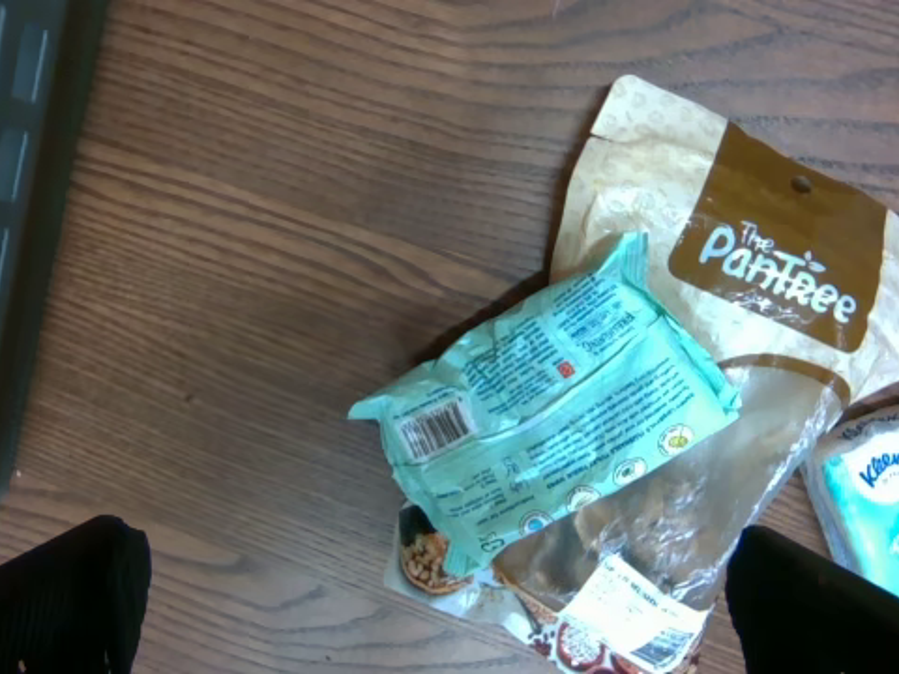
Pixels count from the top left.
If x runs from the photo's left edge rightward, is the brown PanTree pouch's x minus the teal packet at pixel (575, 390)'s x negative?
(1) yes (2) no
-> 2
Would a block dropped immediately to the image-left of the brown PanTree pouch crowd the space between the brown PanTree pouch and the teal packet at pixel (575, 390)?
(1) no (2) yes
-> 2
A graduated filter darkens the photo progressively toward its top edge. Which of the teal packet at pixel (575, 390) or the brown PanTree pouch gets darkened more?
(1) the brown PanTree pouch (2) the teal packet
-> 1
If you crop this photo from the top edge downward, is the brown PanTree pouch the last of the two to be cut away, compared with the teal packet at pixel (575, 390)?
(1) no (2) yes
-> 1
